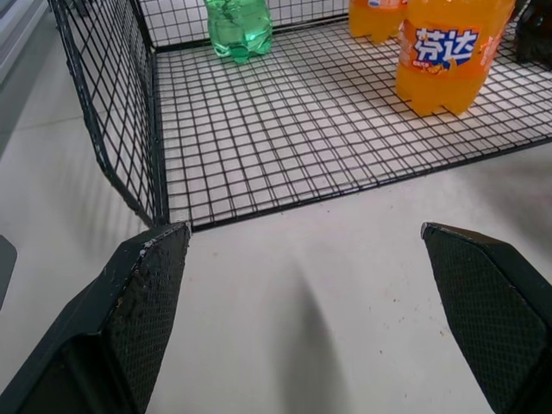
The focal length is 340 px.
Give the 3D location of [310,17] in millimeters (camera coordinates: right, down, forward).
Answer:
(39, -219, 387)

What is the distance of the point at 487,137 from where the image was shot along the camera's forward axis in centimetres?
23.2

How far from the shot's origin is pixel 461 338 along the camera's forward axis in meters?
0.082

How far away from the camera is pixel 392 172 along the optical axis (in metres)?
0.215

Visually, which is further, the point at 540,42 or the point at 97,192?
the point at 540,42

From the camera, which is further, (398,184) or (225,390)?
(398,184)

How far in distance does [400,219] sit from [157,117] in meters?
0.203

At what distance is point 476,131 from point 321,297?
173 millimetres

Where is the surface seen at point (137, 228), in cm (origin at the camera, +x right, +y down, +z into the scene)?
(-8.0, 1.2, 19.7)

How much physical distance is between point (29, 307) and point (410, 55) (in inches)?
10.67

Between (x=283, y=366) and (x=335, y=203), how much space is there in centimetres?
9.6

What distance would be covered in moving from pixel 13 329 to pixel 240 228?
0.118m

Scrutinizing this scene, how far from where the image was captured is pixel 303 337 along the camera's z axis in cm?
14.5

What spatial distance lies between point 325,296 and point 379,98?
0.606ft

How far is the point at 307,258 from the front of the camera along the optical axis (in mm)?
172

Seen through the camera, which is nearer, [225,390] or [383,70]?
[225,390]

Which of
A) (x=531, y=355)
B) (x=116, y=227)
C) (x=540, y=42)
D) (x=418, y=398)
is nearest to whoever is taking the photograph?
(x=531, y=355)

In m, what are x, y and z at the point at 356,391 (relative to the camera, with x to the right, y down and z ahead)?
(0.031, 0.070, 0.129)

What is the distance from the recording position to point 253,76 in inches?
12.33

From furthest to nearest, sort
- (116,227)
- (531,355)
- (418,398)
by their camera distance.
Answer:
1. (116,227)
2. (418,398)
3. (531,355)

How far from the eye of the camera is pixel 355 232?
0.182 m

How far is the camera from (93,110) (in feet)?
0.457

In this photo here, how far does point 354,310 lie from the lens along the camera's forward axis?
15.1 centimetres
